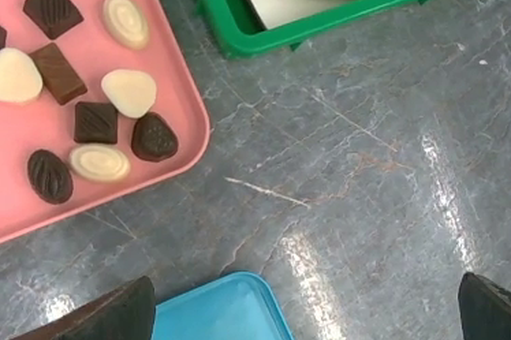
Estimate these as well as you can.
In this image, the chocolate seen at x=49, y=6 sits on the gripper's left.
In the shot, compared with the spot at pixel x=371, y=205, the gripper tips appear lower.
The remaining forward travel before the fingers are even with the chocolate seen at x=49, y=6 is 24.0 centimetres.
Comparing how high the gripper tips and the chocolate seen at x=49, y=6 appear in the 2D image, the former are lower.
